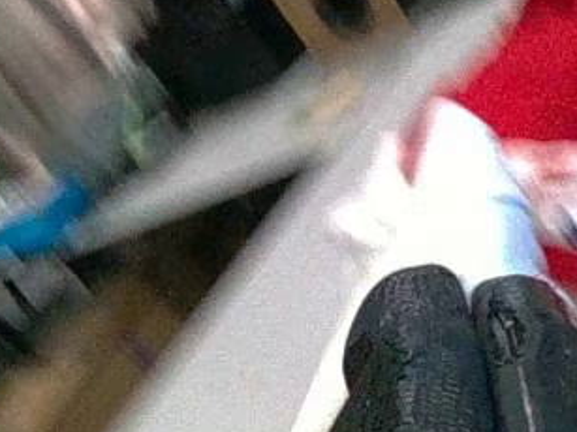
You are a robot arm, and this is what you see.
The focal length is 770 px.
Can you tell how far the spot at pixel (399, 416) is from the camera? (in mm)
63 mm
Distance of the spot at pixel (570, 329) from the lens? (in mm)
77 mm
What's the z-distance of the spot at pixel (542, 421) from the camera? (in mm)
62 mm
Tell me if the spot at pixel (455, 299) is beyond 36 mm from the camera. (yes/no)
yes
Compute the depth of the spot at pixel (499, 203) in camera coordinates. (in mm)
137 mm
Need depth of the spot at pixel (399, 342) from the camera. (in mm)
73 mm
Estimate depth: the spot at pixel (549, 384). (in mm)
66 mm
